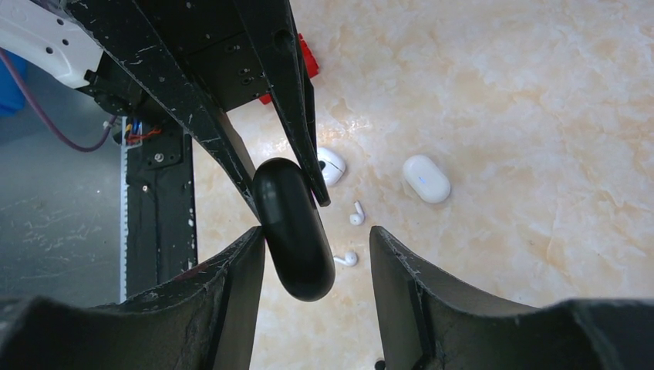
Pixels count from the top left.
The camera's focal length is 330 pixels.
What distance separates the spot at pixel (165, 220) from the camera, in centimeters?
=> about 50.6 cm
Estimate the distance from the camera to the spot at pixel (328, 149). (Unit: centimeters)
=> about 45.5 cm
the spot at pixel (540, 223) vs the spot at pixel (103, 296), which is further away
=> the spot at pixel (103, 296)
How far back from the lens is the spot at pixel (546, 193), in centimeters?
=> about 39.6 cm
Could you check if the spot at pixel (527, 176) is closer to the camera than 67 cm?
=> yes
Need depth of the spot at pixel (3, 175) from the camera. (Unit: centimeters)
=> about 60.6 cm
